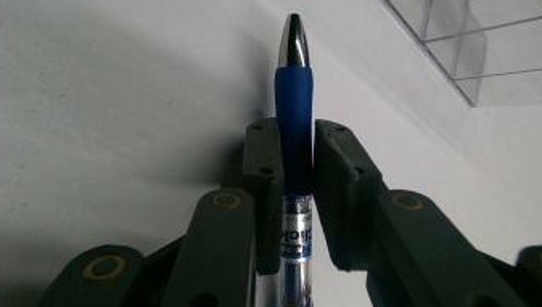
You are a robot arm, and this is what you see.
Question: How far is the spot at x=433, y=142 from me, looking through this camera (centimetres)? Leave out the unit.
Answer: 19.8

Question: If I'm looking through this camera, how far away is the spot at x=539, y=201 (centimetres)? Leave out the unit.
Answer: 35.7

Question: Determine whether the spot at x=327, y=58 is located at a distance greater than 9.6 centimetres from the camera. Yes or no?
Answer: yes

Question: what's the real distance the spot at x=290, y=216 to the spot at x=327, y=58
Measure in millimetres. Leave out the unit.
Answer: 69

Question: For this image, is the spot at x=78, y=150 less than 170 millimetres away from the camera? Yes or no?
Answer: yes

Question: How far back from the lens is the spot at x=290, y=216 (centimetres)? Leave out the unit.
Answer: 10.0

